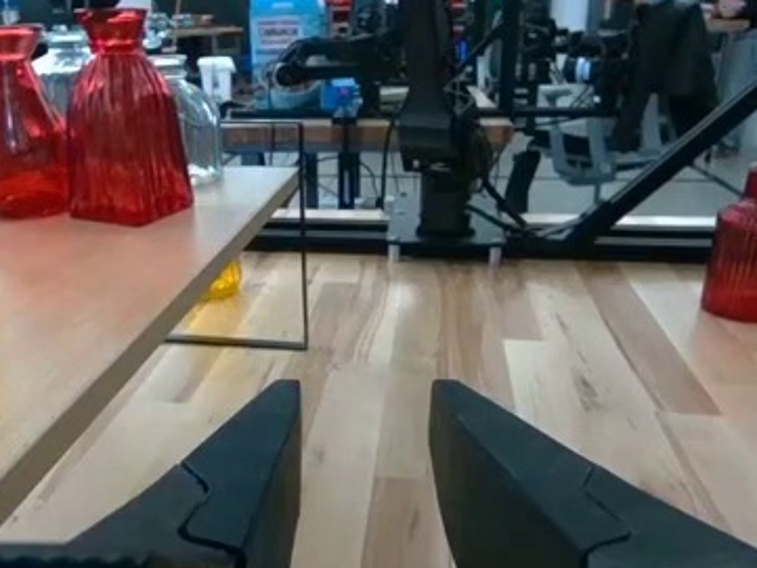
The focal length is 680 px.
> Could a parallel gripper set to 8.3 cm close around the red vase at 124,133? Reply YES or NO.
YES
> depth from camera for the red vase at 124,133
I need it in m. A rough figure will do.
0.36 m
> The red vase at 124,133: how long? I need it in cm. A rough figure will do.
11 cm
